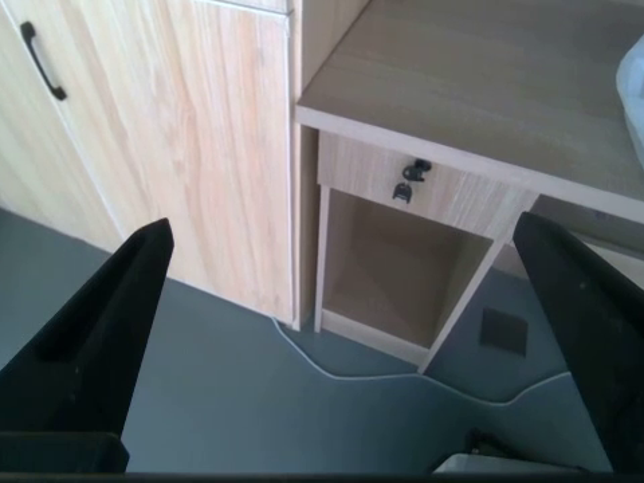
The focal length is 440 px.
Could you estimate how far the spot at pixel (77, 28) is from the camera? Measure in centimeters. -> 60.5 centimeters
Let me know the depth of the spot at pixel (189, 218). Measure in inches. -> 34.1 inches
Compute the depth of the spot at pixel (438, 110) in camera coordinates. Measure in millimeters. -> 575 millimeters
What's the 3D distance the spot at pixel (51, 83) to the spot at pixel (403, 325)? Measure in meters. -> 0.839 meters
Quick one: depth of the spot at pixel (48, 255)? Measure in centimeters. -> 125.9 centimeters
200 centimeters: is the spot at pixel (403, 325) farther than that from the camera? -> no
